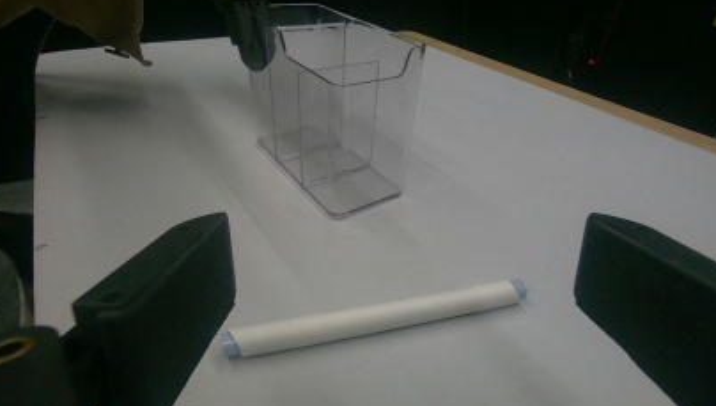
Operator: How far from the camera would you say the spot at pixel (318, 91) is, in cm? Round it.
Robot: 21
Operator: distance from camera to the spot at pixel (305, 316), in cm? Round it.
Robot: 19
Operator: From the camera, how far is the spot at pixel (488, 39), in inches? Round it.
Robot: 61
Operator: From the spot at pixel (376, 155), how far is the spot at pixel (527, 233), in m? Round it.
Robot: 0.11
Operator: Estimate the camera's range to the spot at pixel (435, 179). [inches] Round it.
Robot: 12
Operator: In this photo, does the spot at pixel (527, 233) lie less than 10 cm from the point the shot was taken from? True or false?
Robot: false
